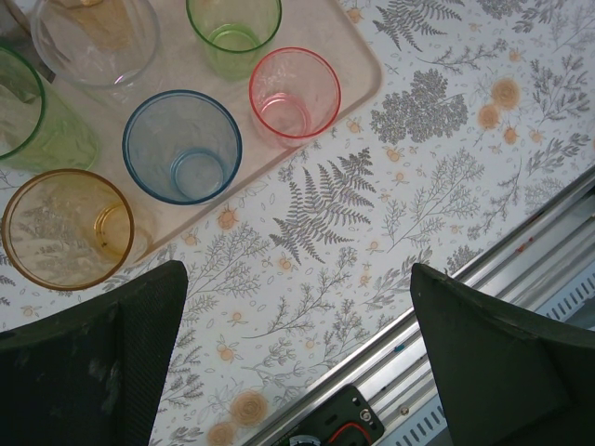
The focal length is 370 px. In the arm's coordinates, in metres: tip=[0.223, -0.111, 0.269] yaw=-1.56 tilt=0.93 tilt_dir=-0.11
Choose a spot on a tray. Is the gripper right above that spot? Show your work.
Tray: at (344, 55)
Spot straight below the gripper: (261, 253)
Gap right in the image: about 0.097 m
Gap up in the image: about 0.234 m
Image right, in the arm's axes = (cos(yaw), sin(yaw)) = (cos(-1.56), sin(-1.56)) = (0.011, -1.000)
Image up, in the arm's axes = (-sin(yaw), cos(yaw)) = (1.000, 0.011)
Move = gap right * image right + gap up * image up = 0.097 * (0.011, -1.000) + 0.234 * (1.000, 0.011) = (0.235, -0.094) m
Goal = tip + move = (0.223, -0.111) + (0.235, -0.094) = (0.458, -0.205) m
Length of the move = sqrt(0.235^2 + (-0.094)^2) = 0.253 m
Lined up (within 0.02 m)? 0.253 >= 0.02, so no
